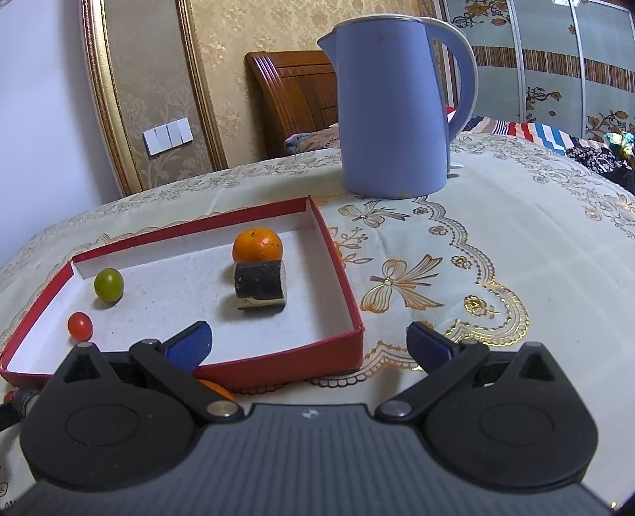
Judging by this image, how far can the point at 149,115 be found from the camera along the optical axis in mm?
816

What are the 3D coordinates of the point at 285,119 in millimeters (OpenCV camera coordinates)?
(-101, -541, 1114)

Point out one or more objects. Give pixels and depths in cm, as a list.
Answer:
- blue kettle (392, 107): 30.4 cm

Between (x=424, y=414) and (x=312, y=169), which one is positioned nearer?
(x=424, y=414)

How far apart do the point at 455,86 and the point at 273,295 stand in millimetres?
3418

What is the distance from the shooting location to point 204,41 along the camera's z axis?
883 millimetres

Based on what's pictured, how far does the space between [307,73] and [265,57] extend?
22.9cm

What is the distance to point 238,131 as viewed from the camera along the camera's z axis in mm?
1120

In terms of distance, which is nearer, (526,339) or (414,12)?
(526,339)

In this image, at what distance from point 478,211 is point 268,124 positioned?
107.0cm

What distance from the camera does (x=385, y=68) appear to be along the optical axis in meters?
0.28

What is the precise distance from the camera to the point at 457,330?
0.545 ft

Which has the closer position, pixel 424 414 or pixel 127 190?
pixel 424 414

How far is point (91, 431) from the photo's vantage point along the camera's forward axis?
0.04m

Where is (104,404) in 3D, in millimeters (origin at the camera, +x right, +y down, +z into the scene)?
(-47, 34, 48)

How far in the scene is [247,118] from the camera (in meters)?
1.14

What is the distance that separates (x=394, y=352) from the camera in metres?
0.17

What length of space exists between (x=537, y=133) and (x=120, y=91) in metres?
2.17
